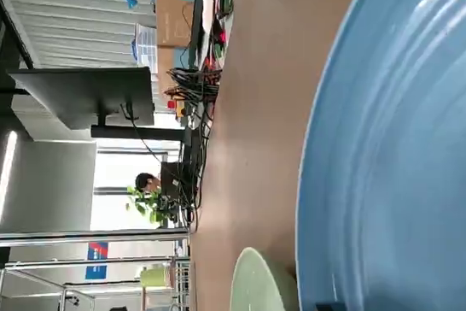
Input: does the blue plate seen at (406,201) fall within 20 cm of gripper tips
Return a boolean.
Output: true
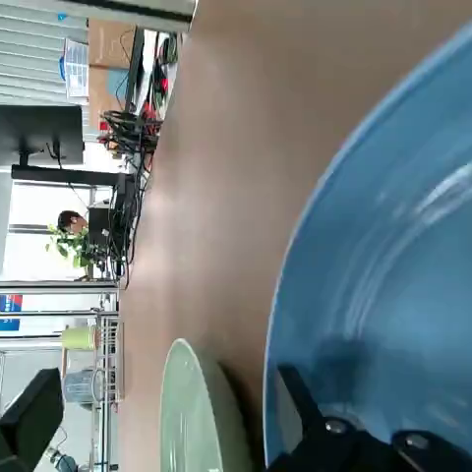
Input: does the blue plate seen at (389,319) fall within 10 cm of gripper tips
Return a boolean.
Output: true
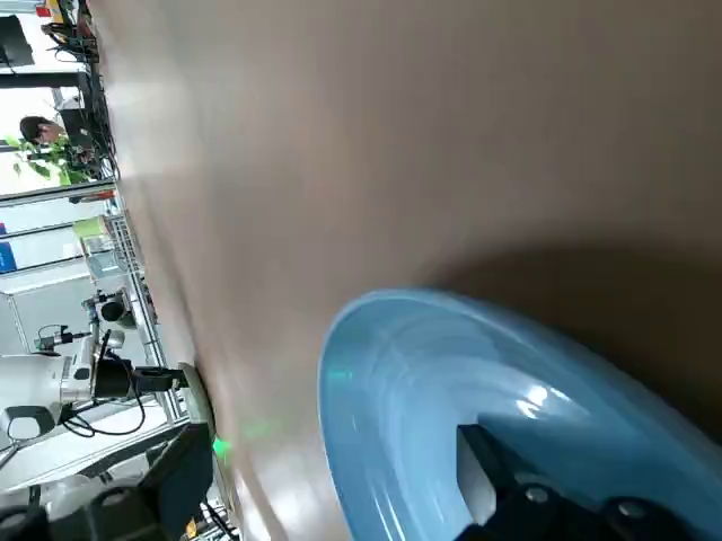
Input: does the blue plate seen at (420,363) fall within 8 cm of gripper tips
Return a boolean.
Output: true
